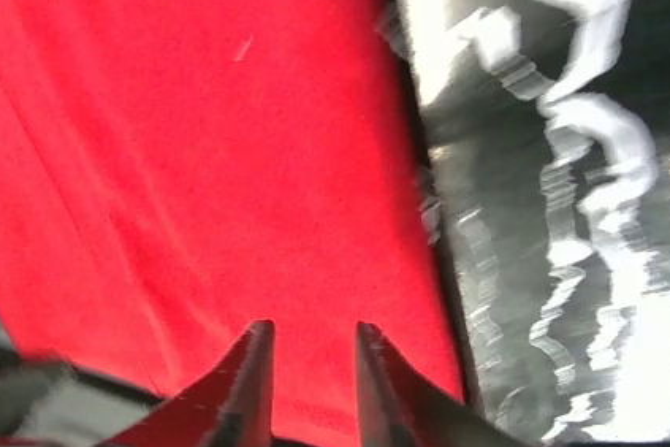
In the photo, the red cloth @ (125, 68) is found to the left of the gripper.
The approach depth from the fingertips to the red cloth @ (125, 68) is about 8 centimeters.
